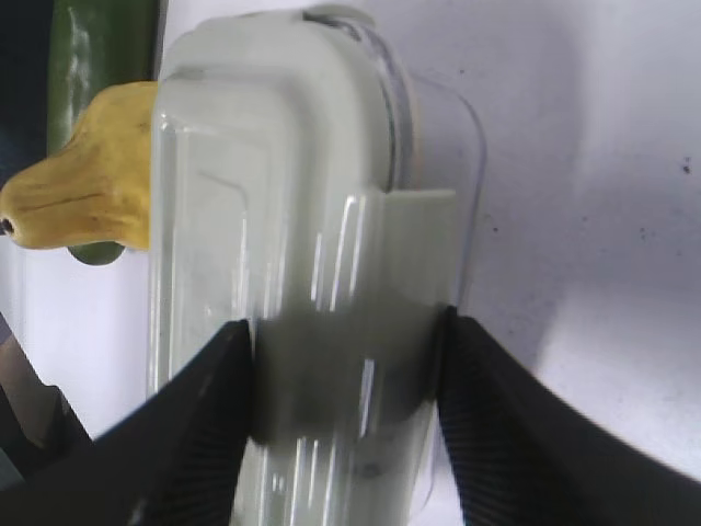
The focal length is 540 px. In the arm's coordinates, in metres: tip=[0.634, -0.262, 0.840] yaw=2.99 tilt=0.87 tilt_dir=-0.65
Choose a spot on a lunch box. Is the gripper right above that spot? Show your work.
Lunch box: at (297, 197)
Spot straight below the gripper: (348, 355)
Gap right in the image ≈ 0.007 m (as if seen from straight overhead; perspective puts the point's pixel left of the landing spot)
Gap up in the image ≈ 0.034 m
Image right, in the arm's axes = (cos(yaw), sin(yaw)) = (cos(2.99), sin(2.99)) = (-0.989, 0.151)
Image up, in the arm's axes = (-sin(yaw), cos(yaw)) = (-0.151, -0.989)
Move = gap right · image right + gap up · image up = 0.007 · (-0.989, 0.151) + 0.034 · (-0.151, -0.989) = (-0.012, -0.033) m
Goal = tip + move = (0.634, -0.262) + (-0.012, -0.033) = (0.622, -0.295) m
Distance to move = √((-0.012)² + (-0.033)²) = 0.035 m
Lined up (within 0.02 m)? 0.035 ≥ 0.02, so no
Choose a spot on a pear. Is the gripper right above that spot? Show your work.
Pear: at (82, 186)
Spot straight below the gripper: (348, 355)
Gap right in the image ≈ -0.116 m
Gap up in the image ≈ 0.041 m
Image right, in the arm's axes = (cos(yaw), sin(yaw)) = (cos(2.99), sin(2.99)) = (-0.989, 0.151)
Image up, in the arm's axes = (-sin(yaw), cos(yaw)) = (-0.151, -0.989)
Move = gap right · image right + gap up · image up = -0.116 · (-0.989, 0.151) + 0.041 · (-0.151, -0.989) = (0.109, -0.058) m
Goal = tip + move = (0.634, -0.262) + (0.109, -0.058) = (0.743, -0.320) m
Distance to move = √(0.109² + (-0.058)²) = 0.123 m
Lined up (within 0.02 m)? 0.123 ≥ 0.02, so no
